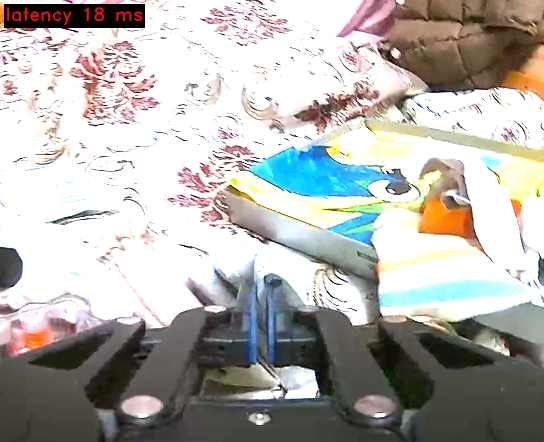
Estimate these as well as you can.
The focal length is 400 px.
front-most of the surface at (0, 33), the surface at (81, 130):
the surface at (81, 130)
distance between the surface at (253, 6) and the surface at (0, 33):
22 inches
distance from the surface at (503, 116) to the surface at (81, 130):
24 inches
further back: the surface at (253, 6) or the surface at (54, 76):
the surface at (253, 6)
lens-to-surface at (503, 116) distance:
20 inches
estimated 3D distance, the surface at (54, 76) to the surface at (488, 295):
23 inches
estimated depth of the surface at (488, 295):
8 inches
